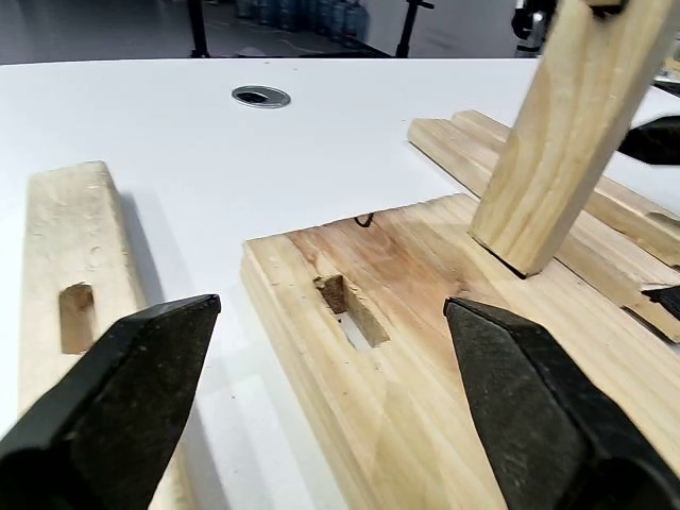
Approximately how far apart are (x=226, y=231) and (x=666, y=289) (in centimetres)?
24.6

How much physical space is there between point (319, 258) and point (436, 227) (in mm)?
72

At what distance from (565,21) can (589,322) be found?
0.418 feet

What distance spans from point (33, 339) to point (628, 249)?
29.6 centimetres

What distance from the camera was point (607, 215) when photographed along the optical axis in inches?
9.32

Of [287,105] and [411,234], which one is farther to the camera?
[287,105]

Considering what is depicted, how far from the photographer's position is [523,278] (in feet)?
0.53

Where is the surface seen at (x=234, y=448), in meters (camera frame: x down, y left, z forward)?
(0.061, 0.038, 0.115)

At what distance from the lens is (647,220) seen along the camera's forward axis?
0.713 ft

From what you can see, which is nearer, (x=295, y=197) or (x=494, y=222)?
(x=494, y=222)

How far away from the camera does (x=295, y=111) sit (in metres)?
0.32

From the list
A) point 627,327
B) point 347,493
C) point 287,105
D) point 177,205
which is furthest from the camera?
point 287,105

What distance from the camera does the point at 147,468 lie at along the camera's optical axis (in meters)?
0.06

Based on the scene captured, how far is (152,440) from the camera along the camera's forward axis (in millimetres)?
65

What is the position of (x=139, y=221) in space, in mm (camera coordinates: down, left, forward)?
(-32, 116, 187)

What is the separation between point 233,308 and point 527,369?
12.9cm

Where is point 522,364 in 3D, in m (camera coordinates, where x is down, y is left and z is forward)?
(0.017, -0.035, 0.062)

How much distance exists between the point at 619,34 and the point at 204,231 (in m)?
0.20

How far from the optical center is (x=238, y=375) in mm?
133

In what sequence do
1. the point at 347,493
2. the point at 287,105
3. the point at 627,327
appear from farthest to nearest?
the point at 287,105 > the point at 627,327 > the point at 347,493

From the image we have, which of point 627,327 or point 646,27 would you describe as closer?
point 646,27

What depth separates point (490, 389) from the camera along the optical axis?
0.07m

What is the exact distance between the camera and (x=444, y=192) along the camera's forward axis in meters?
0.26
